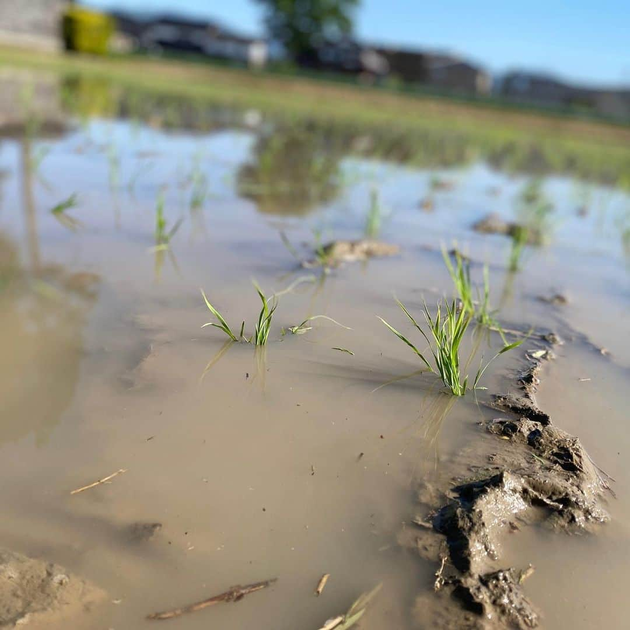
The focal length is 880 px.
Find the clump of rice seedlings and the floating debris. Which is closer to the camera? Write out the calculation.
Clump of rice seedlings: at (447, 345), depth ≈ 87.1 cm
Floating debris: at (213, 600), depth ≈ 68.1 cm
Depths: 68.1 < 87.1
Closer to the camera: floating debris
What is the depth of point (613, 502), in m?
0.778
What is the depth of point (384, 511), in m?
0.748
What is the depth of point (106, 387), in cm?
86.2
